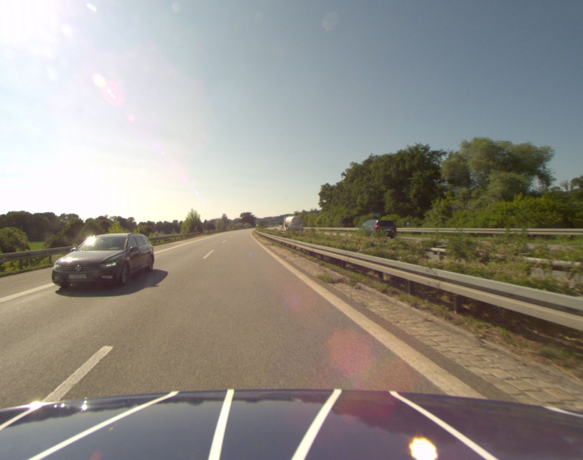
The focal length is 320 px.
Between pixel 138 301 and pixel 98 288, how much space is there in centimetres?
227

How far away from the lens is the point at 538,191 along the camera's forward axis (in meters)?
47.9

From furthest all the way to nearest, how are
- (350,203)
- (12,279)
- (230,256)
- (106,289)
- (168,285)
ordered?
(350,203)
(230,256)
(12,279)
(168,285)
(106,289)

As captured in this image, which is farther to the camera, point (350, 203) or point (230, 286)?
point (350, 203)

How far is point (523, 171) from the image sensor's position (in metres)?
48.1

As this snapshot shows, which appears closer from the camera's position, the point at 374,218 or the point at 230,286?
the point at 230,286

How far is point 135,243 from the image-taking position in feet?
31.3

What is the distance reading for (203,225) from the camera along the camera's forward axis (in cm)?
7340

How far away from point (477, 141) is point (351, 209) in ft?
81.3

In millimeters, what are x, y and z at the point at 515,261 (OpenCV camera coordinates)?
(3350, 491, 5670)

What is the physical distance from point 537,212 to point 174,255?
25.7 m

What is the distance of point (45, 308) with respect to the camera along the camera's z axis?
6.00 meters

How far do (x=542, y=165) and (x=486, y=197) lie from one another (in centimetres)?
1327

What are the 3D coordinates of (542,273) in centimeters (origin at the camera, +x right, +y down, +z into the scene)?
(338, 61, 518)

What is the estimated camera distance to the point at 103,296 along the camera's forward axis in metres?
7.31

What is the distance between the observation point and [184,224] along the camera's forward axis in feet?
237

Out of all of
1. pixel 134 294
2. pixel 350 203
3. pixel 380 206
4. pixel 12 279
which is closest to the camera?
pixel 134 294

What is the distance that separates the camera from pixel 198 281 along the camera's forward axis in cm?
946

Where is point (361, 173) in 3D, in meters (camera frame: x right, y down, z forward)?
(13.72, -11.66, 70.42)

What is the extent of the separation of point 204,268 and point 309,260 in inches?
186

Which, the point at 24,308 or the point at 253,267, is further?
the point at 253,267

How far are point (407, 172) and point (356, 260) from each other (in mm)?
52388

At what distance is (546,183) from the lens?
171 ft
